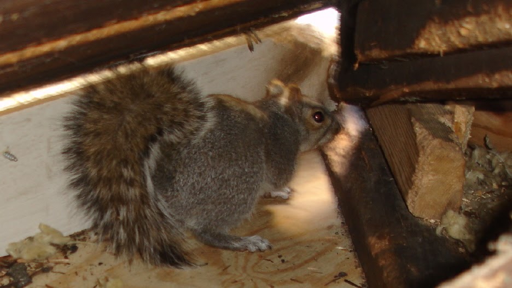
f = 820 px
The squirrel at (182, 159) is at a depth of 68.4 cm.
